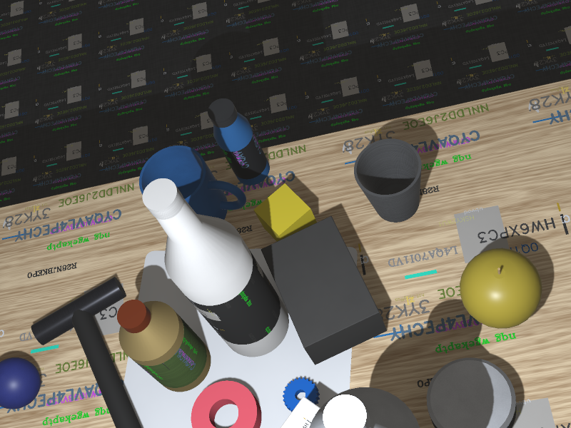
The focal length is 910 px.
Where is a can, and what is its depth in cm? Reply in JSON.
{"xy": [471, 396], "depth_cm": 87.6}
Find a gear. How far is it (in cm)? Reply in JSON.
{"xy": [297, 389], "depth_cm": 94.8}
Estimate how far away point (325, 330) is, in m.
0.920
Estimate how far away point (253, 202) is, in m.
1.078
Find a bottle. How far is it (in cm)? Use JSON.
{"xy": [163, 344], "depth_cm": 89.3}
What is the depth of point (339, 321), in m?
0.922
